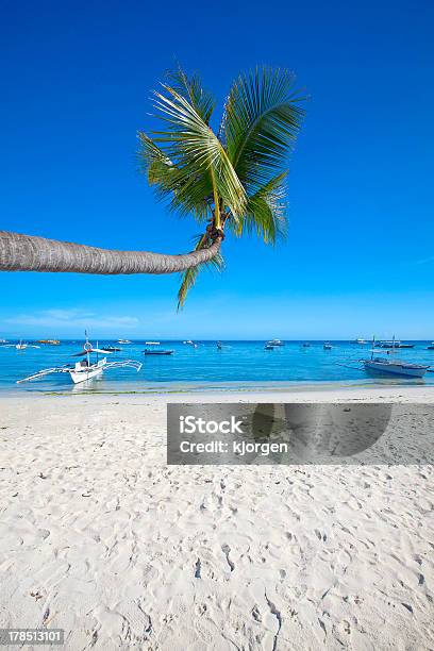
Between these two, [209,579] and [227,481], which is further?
[227,481]

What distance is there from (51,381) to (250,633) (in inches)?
1061

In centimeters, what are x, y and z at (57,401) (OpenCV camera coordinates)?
(-695, 332, 1502)

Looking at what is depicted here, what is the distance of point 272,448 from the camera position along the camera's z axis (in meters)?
6.77

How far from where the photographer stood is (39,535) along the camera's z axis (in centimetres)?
374

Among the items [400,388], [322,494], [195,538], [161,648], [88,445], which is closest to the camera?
[161,648]

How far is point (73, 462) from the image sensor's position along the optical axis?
6.05 m

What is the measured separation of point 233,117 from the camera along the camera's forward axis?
16.7ft

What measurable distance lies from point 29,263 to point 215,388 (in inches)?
818

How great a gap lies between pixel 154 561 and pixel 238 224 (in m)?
4.92

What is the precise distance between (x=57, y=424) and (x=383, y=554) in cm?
828

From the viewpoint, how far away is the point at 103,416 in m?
10.4

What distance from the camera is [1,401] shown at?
50.9 feet

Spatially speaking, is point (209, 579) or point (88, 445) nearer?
point (209, 579)

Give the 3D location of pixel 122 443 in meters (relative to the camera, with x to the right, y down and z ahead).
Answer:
(-2.00, 2.50, 7.30)

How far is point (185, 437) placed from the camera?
25.7 feet

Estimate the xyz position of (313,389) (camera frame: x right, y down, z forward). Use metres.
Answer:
(5.99, 4.00, 21.39)

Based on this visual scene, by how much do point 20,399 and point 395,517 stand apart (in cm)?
1702

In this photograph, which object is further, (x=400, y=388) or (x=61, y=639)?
(x=400, y=388)

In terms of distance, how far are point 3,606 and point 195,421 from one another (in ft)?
23.6

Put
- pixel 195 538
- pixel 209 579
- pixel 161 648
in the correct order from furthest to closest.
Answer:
pixel 195 538
pixel 209 579
pixel 161 648

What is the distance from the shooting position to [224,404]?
41.9ft

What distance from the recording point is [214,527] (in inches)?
155
